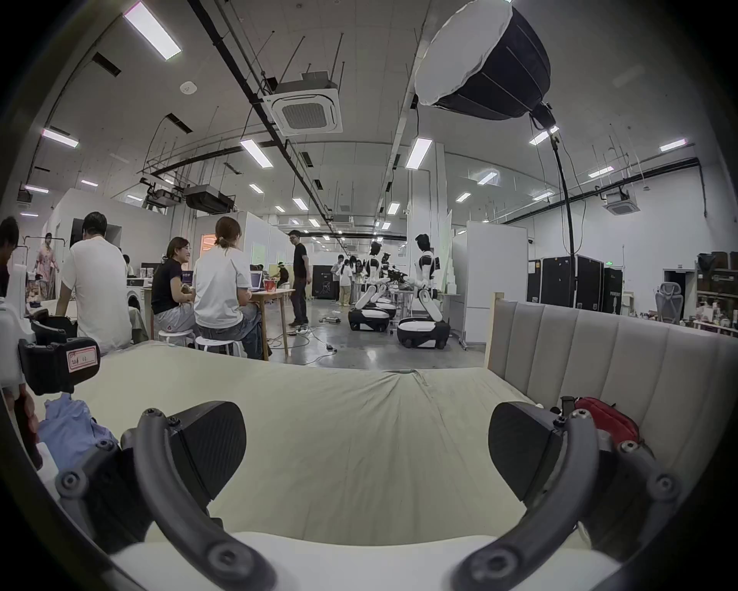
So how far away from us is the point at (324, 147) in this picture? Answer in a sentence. In this image, the depth of the point at (324, 147) is roughly 563.5cm.
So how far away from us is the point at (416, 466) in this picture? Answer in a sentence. In this image, the depth of the point at (416, 466) is roughly 38.5cm.
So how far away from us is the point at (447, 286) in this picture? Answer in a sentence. In this image, the depth of the point at (447, 286) is roughly 334.8cm.
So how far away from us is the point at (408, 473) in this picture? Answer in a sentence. In this image, the depth of the point at (408, 473) is roughly 36.3cm.
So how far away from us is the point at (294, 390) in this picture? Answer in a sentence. In this image, the depth of the point at (294, 390) is roughly 71.2cm.
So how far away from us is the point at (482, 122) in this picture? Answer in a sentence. In this image, the depth of the point at (482, 122) is roughly 378.1cm.
